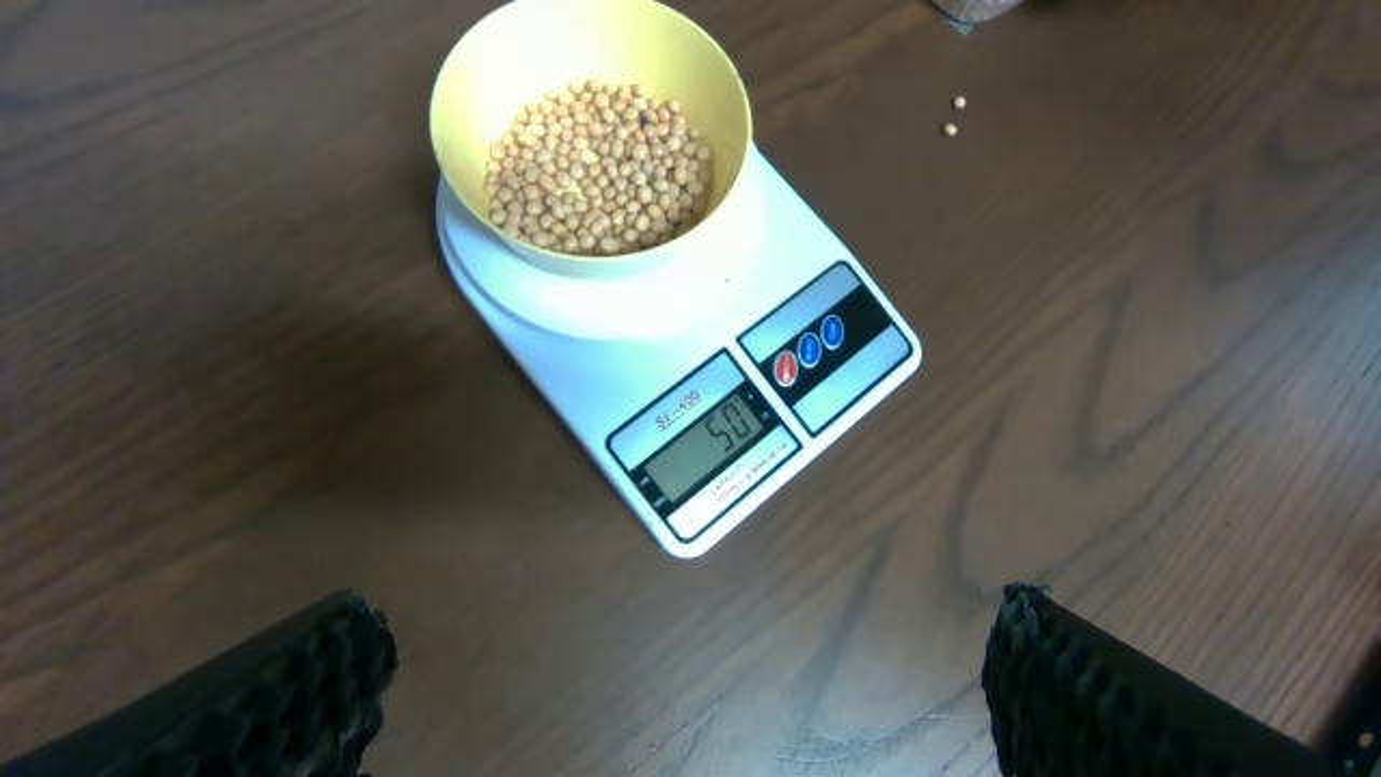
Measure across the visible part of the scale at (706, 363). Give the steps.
Physical size ≈ 14.9 cm
Opposite edges: (542, 391), (791, 191)
Size in the image = sqrt((791 - 542)^2 + (391 - 191)^2) = 319 px
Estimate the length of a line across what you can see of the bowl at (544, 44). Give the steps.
Physical size ≈ 11.7 cm
Opposite edges: (432, 139), (749, 139)
Size in the image = 749 - 432 = 317 px
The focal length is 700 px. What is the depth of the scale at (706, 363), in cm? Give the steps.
Depth = focal length * physical size / size in the image = 700 * 14.9 / 319 = 32.7 cm
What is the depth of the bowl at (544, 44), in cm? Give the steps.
Depth = focal length * physical size / size in the image = 700 * 11.7 / 317 = 25.8 cm
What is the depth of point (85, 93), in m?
0.327
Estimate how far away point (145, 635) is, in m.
0.264
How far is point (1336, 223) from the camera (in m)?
0.398
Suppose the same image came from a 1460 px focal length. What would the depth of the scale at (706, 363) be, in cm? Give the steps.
Depth = focal length * physical size / size in the image = 1460 * 14.9 / 319 = 68.2 cm
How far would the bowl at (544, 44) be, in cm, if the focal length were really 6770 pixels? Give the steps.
Depth = focal length * physical size / size in the image = 6770 * 11.7 / 317 = 249.9 cm
